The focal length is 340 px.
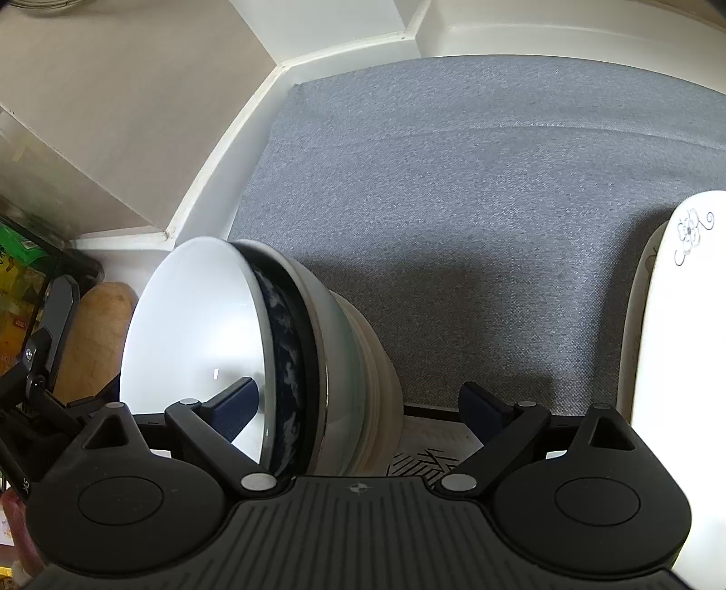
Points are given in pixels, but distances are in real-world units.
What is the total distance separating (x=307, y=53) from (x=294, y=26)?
0.04 metres

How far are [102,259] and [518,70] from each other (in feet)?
1.71

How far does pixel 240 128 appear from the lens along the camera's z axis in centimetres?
25.4

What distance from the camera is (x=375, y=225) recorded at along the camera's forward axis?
207 millimetres

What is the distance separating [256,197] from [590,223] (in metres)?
0.24

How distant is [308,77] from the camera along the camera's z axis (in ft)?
0.93

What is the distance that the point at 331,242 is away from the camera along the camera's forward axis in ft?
0.71

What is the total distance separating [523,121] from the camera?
189mm

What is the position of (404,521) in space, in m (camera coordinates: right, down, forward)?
(0.005, 0.035, 0.049)

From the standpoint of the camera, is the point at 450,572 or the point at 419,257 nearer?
the point at 450,572

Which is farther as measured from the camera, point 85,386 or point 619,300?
point 85,386

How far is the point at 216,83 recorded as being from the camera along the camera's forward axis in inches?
8.86

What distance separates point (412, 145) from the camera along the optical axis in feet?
0.72

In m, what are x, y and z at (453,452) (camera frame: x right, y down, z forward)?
(0.039, 0.069, 0.152)

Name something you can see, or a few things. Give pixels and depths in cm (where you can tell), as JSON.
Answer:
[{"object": "wooden board", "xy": [98, 336], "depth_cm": 29.7}, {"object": "grey mat", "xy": [477, 204], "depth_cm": 18.3}, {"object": "dark blue patterned bowl", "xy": [288, 363]}, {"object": "topmost white bowl", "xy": [191, 345]}, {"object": "white plate", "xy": [681, 317]}]

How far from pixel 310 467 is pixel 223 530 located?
0.216 ft

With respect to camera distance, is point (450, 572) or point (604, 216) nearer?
point (450, 572)

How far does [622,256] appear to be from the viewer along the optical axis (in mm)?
137
